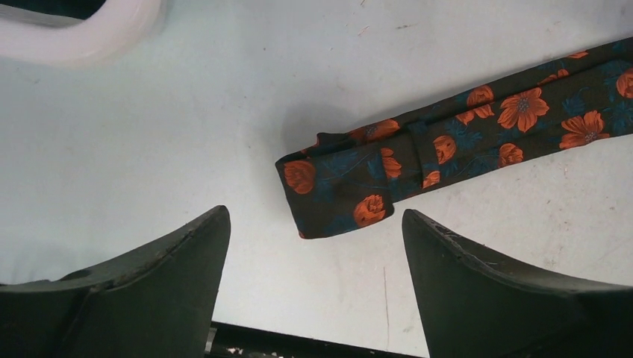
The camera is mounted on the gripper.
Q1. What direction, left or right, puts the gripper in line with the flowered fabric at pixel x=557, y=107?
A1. Easy: right.

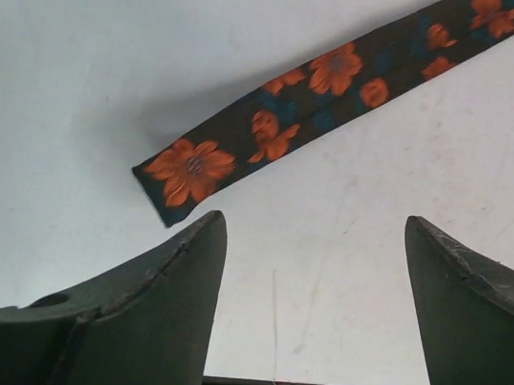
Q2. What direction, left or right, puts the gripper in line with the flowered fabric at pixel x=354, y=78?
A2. Easy: right.

